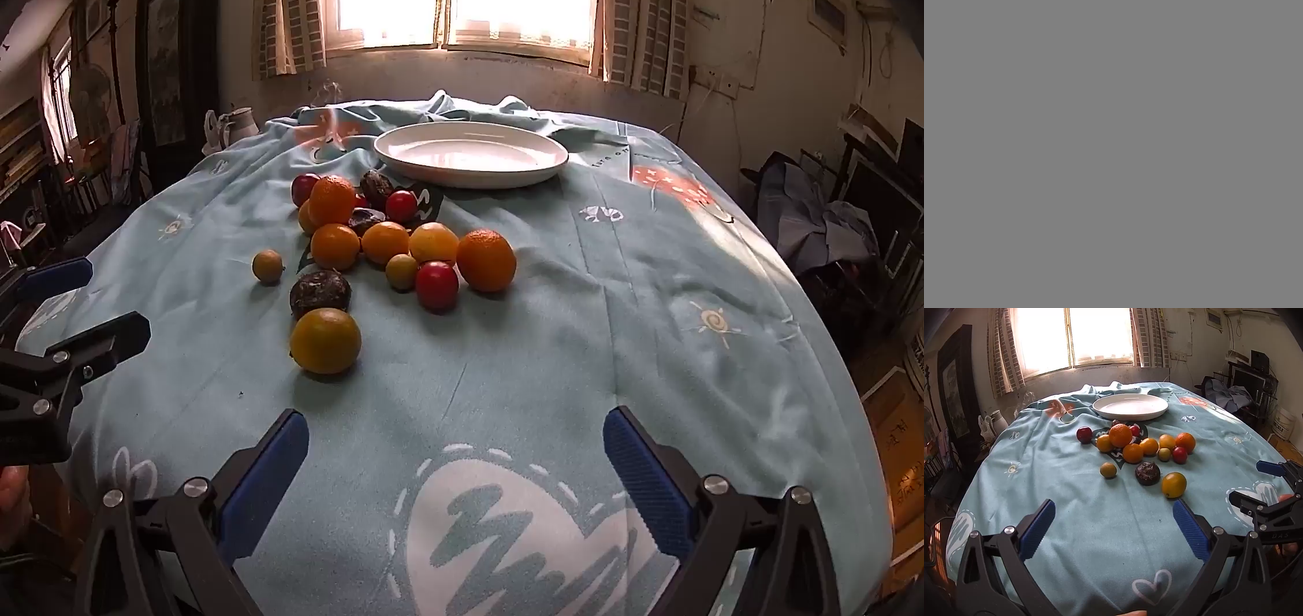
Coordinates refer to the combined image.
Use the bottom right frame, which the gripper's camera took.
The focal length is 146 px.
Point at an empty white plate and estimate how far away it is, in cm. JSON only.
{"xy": [1130, 406], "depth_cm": 50.8}
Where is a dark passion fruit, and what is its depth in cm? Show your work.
Position in the image: (1147, 473)
Opposite edges: (1134, 473), (1160, 473)
Size in the image = 1160 - 1134 = 26 px
Real size ≈ 4.3 cm
Depth = focal length * real size / size in the image = 146 * 4.3 / 26 = 24.1 cm
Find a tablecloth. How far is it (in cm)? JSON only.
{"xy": [1066, 474], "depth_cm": 26.7}
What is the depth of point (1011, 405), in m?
1.12
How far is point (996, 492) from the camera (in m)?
0.23
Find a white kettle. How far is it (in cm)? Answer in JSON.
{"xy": [997, 419], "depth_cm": 78.8}
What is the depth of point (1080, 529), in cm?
17.4
